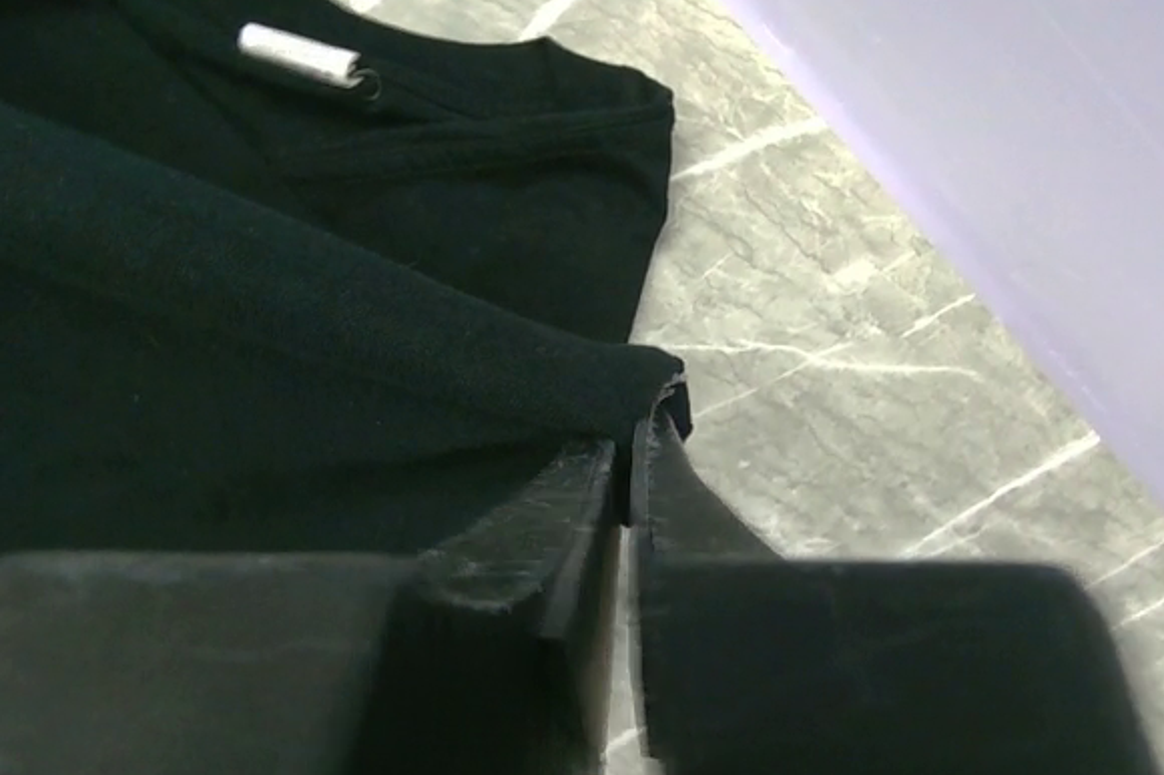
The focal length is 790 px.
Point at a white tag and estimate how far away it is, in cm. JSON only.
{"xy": [318, 61], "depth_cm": 22.6}
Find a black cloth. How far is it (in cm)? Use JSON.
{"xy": [185, 356], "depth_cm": 20.6}
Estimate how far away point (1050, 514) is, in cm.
27.3
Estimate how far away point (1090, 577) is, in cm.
27.4
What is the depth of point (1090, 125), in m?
0.197
